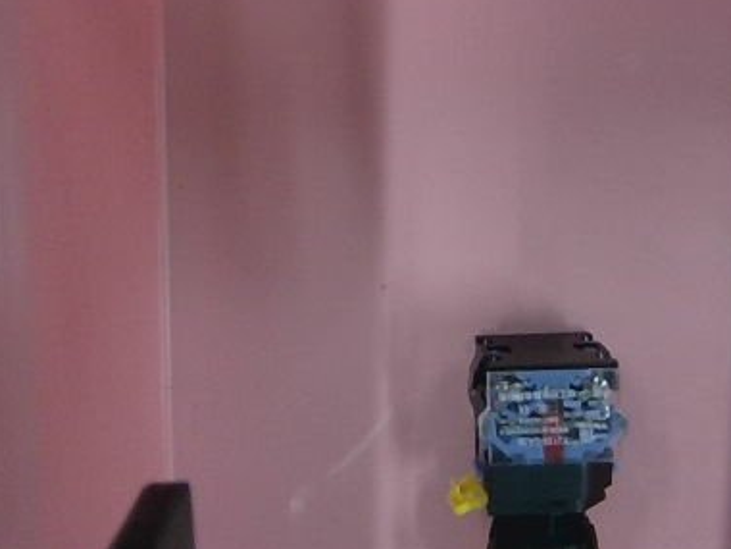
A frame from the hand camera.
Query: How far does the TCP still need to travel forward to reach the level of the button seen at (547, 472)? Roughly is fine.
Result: The remaining forward travel before the fingers are even with the button seen at (547, 472) is 5 centimetres.
